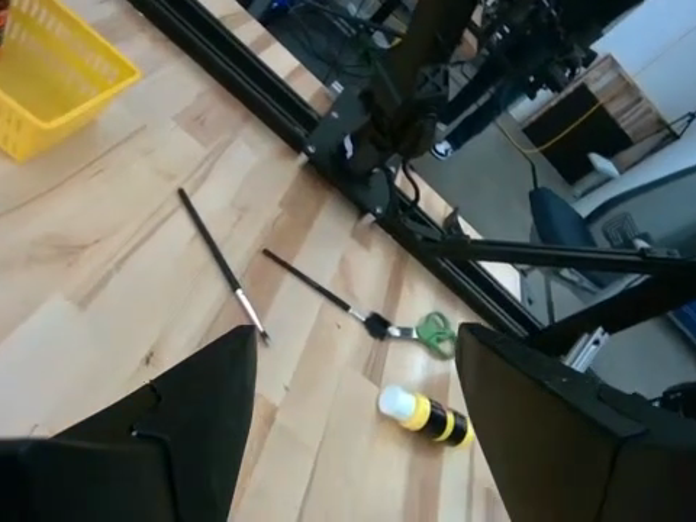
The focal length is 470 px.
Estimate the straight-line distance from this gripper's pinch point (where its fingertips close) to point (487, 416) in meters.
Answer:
0.03

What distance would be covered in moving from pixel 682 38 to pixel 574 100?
877 millimetres

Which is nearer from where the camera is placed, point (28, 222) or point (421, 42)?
point (28, 222)

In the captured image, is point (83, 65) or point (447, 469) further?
point (447, 469)

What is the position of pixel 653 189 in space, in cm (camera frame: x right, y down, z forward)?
(149.1, -35.1, 237.0)

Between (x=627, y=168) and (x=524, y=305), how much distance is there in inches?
180.92

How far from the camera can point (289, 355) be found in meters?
0.39

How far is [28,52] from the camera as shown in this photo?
0.36 m

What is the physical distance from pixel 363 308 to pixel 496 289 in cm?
26.7

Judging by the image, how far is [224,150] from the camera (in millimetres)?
471

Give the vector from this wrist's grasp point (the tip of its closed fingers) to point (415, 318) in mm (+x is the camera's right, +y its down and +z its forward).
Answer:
(72, 46, 434)

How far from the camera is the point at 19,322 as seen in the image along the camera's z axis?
0.27m

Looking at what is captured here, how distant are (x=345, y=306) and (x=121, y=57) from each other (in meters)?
0.29

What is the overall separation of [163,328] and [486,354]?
0.28 metres

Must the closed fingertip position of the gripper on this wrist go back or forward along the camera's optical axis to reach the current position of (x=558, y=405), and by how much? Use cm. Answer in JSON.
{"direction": "back", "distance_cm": 3.9}

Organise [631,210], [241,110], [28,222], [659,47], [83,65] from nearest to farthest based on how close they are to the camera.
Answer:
[28,222] → [83,65] → [241,110] → [631,210] → [659,47]

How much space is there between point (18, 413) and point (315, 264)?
286 mm

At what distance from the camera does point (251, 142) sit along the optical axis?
509 millimetres

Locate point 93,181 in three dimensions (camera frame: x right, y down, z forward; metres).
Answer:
(-0.196, -0.061, 0.350)

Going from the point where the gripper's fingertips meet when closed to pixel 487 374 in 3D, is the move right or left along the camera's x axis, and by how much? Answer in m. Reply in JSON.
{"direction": "right", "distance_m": 0.023}

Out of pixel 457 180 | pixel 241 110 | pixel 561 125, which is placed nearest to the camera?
pixel 241 110

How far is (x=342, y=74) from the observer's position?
236.0 cm

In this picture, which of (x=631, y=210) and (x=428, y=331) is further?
(x=631, y=210)

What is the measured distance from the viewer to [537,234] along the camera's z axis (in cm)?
228.1

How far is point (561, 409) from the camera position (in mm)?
70

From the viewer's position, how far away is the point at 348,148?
0.56m

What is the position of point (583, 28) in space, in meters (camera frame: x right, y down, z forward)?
(0.806, -0.799, 1.650)
